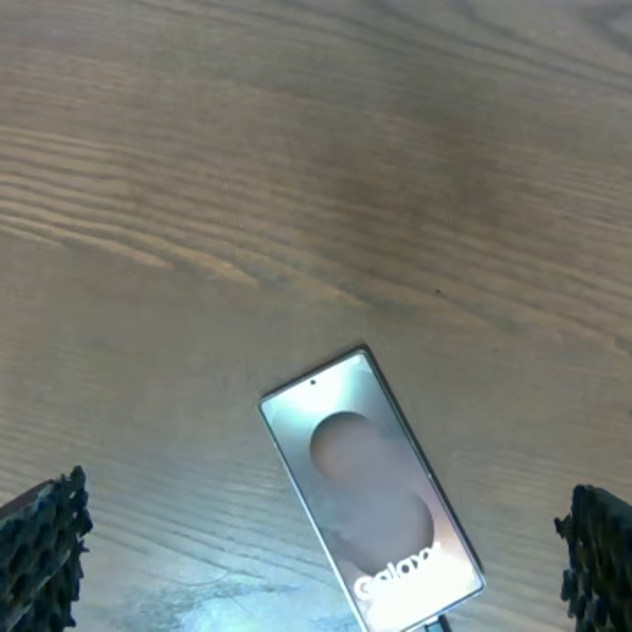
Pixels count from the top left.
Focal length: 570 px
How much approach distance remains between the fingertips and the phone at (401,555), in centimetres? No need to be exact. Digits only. 18
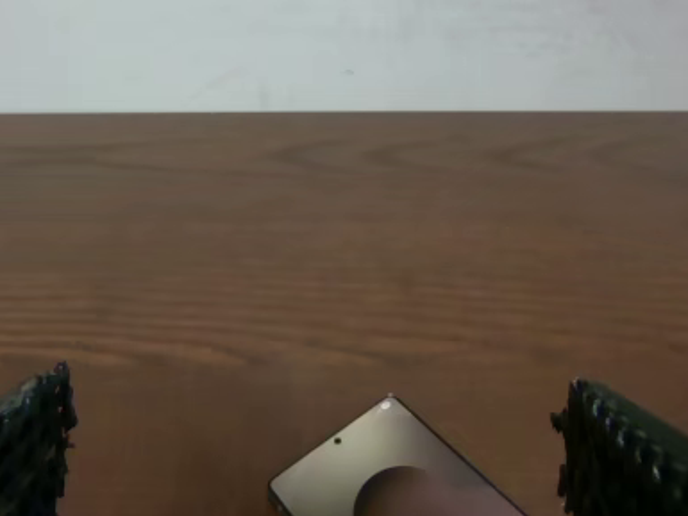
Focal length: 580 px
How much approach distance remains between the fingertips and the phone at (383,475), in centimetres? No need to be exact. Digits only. 11
